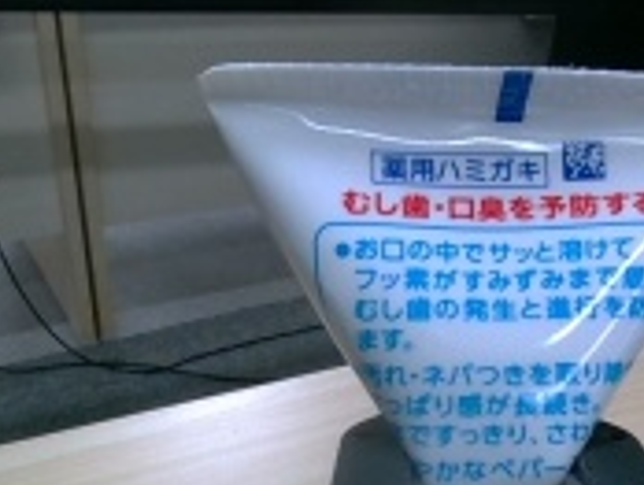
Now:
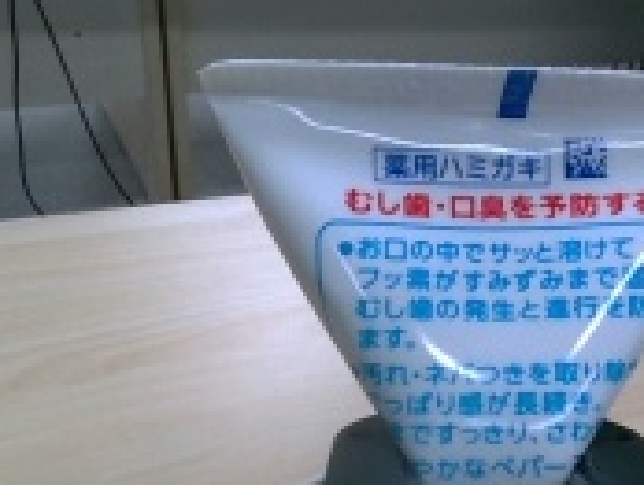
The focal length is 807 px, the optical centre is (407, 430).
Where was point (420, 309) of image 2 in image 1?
moved
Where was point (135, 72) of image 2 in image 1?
[50, 209]
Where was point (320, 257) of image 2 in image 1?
moved
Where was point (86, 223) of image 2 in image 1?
[43, 443]
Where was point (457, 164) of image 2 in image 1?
moved
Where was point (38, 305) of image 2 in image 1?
out of view
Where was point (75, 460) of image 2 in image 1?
out of view
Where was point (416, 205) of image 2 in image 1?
moved
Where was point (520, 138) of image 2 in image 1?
moved
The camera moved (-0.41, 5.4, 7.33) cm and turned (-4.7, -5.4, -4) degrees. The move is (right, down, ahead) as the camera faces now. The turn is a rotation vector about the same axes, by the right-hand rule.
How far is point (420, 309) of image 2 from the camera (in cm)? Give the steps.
In image 1: it moved, so can't triangulate
Estimated depth ≈ 8.8 cm
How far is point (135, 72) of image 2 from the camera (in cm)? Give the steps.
In image 1: (50, 209)
Lens distortion: small
Without the rotation = (50, 209) rotated by (4.7, 5.4, 4) degrees = (147, 124)
Disparity in y = 124 − 72 = 52 px
Pixels from centre = 124 − 430 = -306 px
Depth = (focal length × move down − pixels from centre × move ahead) / disparity = (807 × 5.4 − (-306) × 7.33) / 52 = (4357.8 − (-2242.98)) / 52 = 6600.78 / 52 = 126.9 cm
